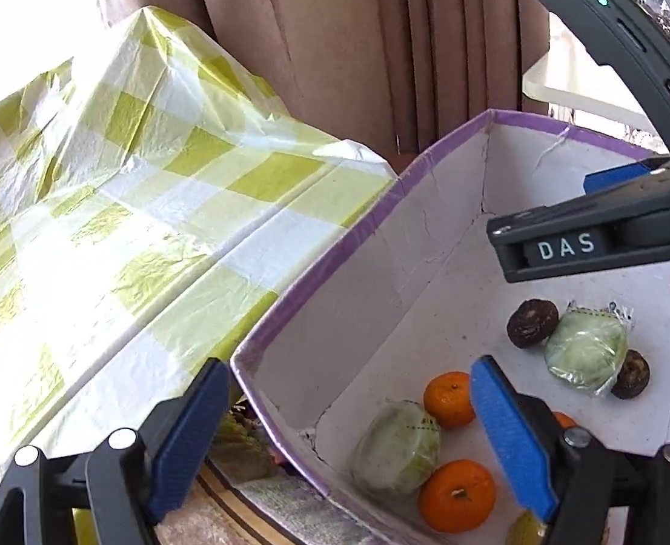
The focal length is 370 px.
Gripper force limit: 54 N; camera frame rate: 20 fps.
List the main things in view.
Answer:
Checkered cloth, purple-edged white box, orange fruits, plastic-wrapped pale green items, dark round items, black and blue gripper parts, brown curtain
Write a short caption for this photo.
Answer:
Robot gripper over a box of assorted items
Does the yellow-green fruit at pixel (525, 541) lie beyond 300 mm of the camera? Reply YES or NO.
Answer:
NO
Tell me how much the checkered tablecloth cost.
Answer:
Can't tell its price from a photo
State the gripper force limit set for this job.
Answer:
54 N
